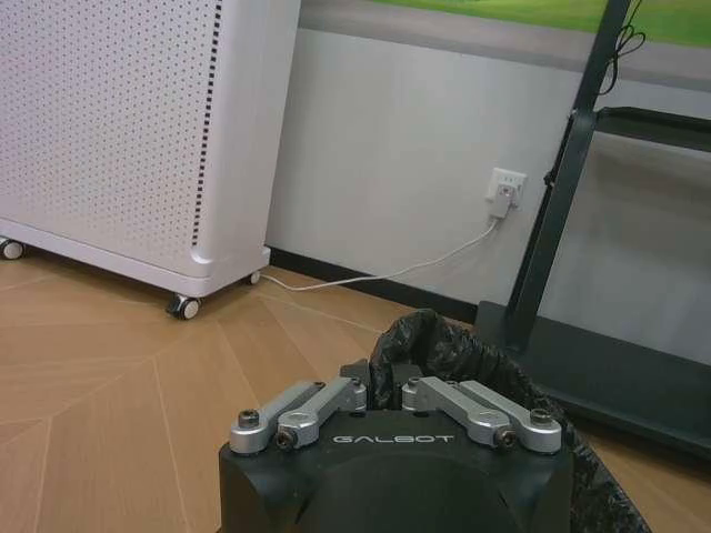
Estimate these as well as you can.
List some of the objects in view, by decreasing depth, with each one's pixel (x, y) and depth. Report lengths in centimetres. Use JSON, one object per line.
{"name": "white wall socket", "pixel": [500, 177], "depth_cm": 113.4}
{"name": "white power plug", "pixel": [504, 190], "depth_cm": 112.2}
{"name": "black cable", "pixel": [628, 32], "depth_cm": 99.4}
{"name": "white air purifier", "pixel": [139, 139], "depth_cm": 85.2}
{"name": "black metal shelf", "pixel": [650, 126], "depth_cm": 80.3}

